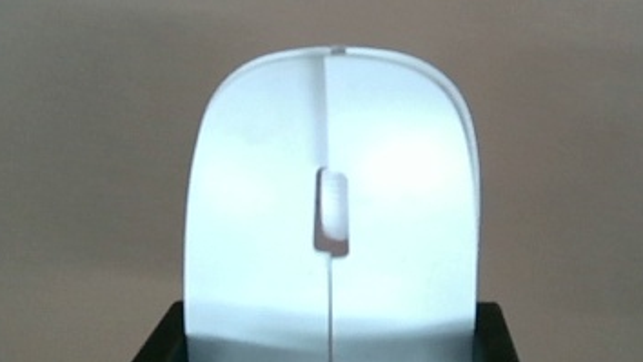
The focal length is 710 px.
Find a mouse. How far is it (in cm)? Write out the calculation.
Pixel: (329, 244)
Endpoints: (184, 283), (474, 283)
Apparent size = 474 - 184 = 290 px
Physical size ~ 5.8 cm
Distance from the camera = focal length * physical size / apparent size = 710 * 5.8 / 290 = 14.2 cm
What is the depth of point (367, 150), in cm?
14.0
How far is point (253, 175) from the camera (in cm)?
14.0
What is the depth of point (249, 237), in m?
0.14
